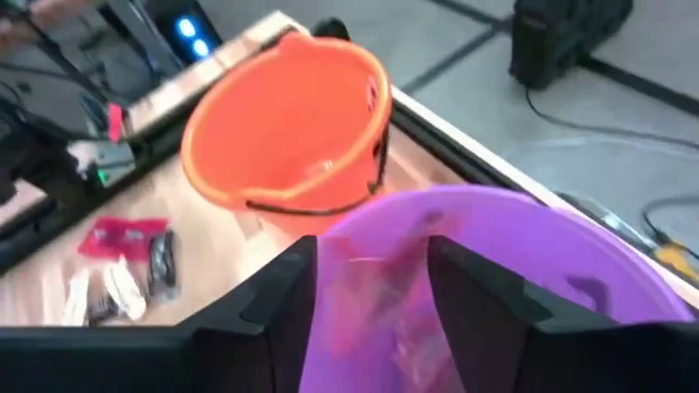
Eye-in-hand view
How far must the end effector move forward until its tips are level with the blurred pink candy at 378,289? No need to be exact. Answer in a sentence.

The approach depth from the fingertips to the blurred pink candy at 378,289 is about 11 cm.

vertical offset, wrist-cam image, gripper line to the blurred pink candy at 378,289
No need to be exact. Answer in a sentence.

For the arm to point straight at the blurred pink candy at 378,289, its up/down shift in the gripper's own frame is 9 cm down.

